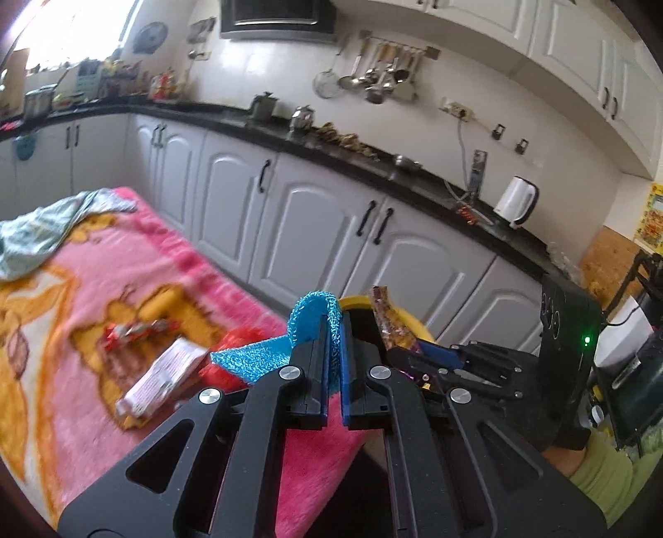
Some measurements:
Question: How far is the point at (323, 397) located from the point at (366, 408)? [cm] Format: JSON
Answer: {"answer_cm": 1.4}

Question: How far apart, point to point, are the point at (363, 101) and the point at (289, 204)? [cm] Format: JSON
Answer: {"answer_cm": 74.0}

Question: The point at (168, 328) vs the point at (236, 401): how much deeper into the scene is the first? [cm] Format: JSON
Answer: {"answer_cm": 20.4}

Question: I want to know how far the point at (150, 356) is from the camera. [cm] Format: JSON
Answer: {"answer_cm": 23.7}

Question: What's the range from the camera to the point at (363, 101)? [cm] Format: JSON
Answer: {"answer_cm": 111.2}

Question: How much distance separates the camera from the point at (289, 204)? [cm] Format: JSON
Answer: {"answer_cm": 86.9}

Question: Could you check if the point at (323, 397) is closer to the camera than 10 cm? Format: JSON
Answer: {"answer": true}

